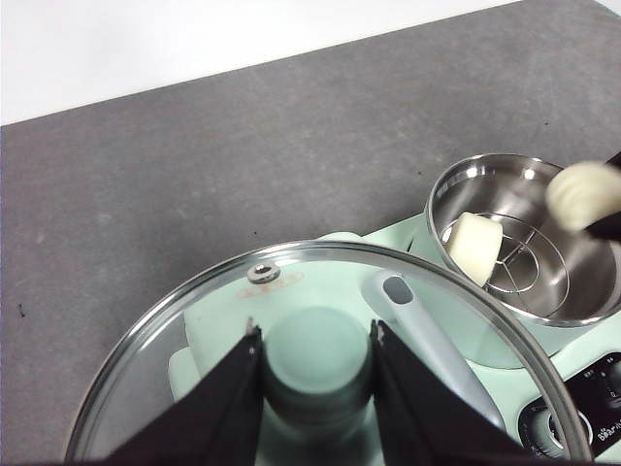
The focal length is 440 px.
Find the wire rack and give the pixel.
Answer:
(529,268)

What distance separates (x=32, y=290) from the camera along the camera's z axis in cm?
42.6

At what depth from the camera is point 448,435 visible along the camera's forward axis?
71 mm

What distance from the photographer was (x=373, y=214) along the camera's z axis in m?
0.513

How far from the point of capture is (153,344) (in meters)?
0.162

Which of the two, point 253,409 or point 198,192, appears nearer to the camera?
point 253,409

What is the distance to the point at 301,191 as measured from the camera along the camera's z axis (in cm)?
52.6

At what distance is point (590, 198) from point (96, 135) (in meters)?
0.536

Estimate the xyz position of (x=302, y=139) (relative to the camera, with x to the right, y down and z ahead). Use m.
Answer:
(-0.020, -0.124, 0.578)

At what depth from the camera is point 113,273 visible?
44.3 cm

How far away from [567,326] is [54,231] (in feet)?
1.572

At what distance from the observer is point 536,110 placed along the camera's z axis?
64.6 cm

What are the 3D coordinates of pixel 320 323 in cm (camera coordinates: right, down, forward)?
(0.1, 2.4, 11.9)

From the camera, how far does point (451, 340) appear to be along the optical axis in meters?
0.198

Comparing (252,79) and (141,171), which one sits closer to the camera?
(141,171)

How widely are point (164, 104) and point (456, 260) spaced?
45.0cm

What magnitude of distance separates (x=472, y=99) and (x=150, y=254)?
495 millimetres

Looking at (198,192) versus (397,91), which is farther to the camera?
(397,91)
